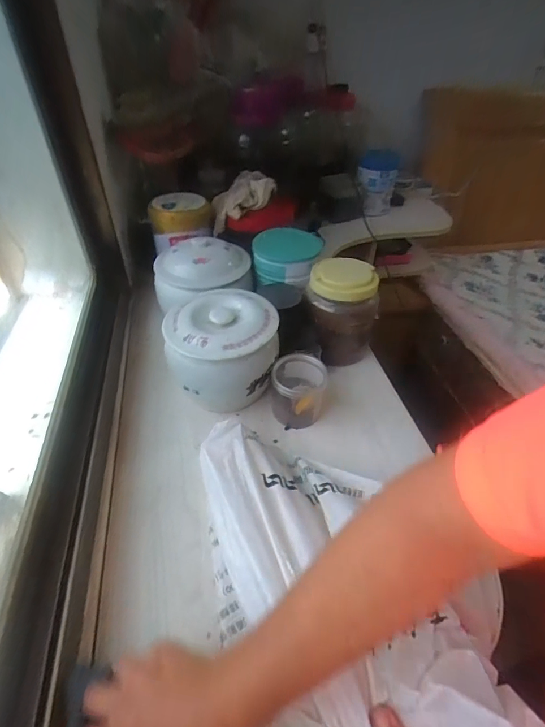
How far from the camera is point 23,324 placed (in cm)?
75.5

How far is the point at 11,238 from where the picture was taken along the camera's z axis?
0.727 m

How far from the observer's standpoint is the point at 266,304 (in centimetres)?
63.0

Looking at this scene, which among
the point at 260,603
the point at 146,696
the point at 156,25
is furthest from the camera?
the point at 156,25

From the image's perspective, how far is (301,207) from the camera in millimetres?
1179

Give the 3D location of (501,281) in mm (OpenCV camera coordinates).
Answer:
(847, -302, 1448)

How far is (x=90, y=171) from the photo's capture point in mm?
668

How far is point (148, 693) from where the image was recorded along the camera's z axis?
31.0cm

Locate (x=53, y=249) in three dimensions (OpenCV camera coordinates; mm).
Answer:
(-423, -222, 759)

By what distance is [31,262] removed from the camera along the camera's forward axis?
2.500ft

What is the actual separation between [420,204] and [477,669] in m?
1.290

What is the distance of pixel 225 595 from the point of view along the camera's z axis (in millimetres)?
437

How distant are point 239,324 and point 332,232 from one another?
25.98 inches

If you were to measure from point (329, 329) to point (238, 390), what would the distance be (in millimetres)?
199

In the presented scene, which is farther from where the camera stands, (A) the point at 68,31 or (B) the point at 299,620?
(A) the point at 68,31

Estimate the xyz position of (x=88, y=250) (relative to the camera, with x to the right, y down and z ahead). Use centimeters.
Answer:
(-33.6, -20.6, 71.5)

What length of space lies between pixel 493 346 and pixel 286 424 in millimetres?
912

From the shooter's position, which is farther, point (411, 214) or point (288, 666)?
point (411, 214)

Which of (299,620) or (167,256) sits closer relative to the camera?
(299,620)

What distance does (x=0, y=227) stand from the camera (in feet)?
2.333

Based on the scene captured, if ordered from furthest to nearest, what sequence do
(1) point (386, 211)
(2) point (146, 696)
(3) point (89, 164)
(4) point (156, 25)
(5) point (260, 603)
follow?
(1) point (386, 211)
(4) point (156, 25)
(3) point (89, 164)
(5) point (260, 603)
(2) point (146, 696)

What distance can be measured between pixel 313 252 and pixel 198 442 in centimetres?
39.3

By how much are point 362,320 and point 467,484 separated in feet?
1.471
